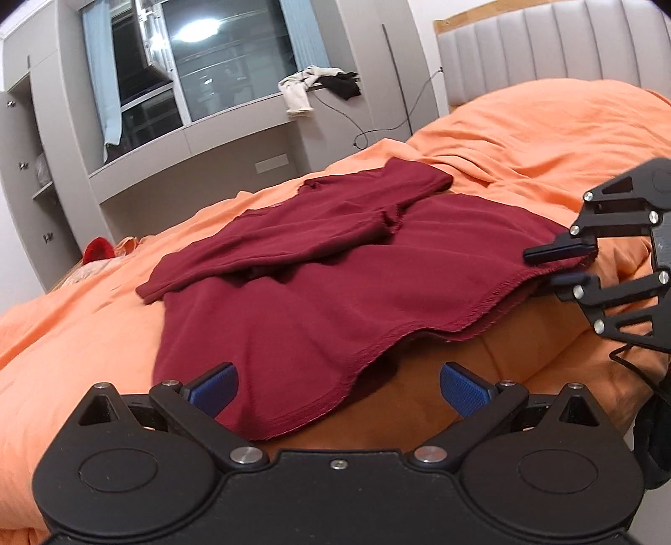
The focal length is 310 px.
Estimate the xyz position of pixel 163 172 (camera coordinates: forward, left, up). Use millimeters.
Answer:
(2020, 1401, 913)

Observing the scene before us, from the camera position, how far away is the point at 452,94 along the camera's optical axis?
1.415 metres

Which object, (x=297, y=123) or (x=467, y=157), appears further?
(x=297, y=123)

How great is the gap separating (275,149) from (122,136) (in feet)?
4.008

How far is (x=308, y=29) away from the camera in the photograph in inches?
72.05

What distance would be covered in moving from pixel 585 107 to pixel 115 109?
8.561ft

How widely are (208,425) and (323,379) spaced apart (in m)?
0.099

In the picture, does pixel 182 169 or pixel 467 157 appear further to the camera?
pixel 182 169

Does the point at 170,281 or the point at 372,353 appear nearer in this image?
the point at 372,353

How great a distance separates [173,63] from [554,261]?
2894 millimetres

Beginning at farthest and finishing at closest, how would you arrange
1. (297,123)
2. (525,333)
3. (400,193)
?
(297,123) → (400,193) → (525,333)

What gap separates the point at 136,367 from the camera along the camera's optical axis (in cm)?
22.2

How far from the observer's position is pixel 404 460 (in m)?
0.060

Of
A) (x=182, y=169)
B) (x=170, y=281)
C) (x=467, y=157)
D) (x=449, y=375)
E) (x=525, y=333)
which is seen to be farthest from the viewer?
(x=182, y=169)

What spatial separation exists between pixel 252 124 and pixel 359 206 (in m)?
1.634

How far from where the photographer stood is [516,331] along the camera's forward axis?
19.4cm

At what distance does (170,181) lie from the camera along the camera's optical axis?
2070 mm

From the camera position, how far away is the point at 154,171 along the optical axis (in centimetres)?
158.9

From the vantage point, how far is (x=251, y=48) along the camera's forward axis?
2.074m

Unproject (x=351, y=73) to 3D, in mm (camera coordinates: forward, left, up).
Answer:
(1713, -38, 1425)

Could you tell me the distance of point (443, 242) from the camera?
0.270 metres

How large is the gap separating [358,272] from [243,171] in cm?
234.2

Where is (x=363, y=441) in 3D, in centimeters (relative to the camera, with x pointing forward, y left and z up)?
(15.6, -0.9, -8.0)
